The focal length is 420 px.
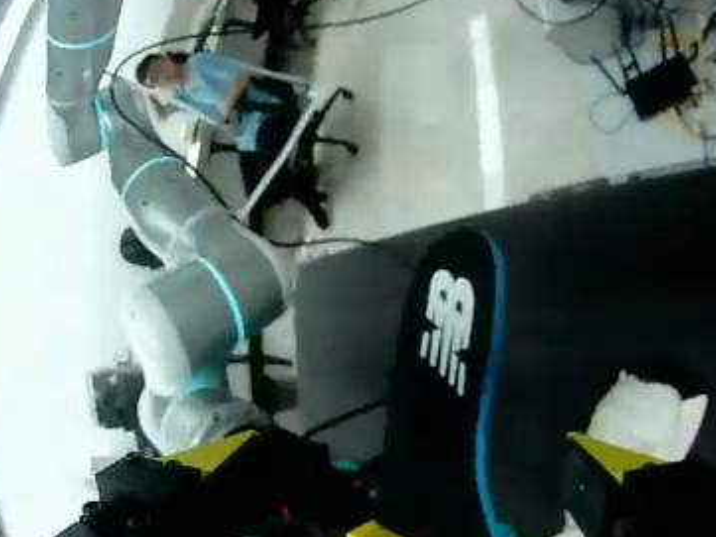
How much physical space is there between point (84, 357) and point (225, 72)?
6.810 ft

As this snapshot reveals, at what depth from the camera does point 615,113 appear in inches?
36.82

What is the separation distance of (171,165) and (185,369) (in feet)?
0.80

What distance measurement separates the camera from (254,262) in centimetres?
40.2

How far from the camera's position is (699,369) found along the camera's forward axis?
269mm

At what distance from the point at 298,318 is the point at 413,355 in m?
0.76

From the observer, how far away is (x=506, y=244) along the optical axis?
0.47 meters

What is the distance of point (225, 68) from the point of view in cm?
178.5

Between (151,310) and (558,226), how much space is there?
16.19 inches

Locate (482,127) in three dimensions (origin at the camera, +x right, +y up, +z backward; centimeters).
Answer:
(44.8, 52.4, -143.3)

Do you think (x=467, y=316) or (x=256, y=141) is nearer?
(x=467, y=316)

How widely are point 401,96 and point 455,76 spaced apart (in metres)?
0.37

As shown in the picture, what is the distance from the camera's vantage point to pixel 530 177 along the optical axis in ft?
4.07

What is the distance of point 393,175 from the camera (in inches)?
75.10

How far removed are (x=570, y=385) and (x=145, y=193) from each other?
0.51 metres

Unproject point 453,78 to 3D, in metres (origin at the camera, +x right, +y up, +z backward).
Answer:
(0.375, 0.798, -1.587)

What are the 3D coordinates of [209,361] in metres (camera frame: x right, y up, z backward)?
(-0.142, -0.086, -0.371)

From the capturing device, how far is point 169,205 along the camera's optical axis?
1.386 feet

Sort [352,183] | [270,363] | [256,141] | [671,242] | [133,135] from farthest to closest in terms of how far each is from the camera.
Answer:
[270,363]
[352,183]
[256,141]
[133,135]
[671,242]

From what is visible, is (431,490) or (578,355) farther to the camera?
(578,355)

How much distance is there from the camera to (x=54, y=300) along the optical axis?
7.666 ft

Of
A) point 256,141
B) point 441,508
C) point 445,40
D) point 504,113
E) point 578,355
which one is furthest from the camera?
point 256,141
